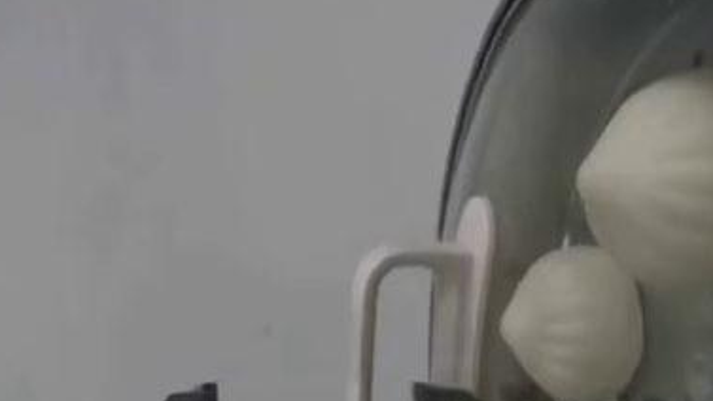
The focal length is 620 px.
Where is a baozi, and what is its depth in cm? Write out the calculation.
Position in the image: (687, 176)
Opposite edges: (688, 72), (688, 286)
Apparent size = 286 − 72 = 214 px
Real size ≈ 7.2 cm
Distance = focal length × real size / apparent size = 620 × 7.2 / 214 = 20.9 cm
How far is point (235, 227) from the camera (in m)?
0.536
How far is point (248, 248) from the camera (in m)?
0.538
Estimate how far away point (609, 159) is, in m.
0.212
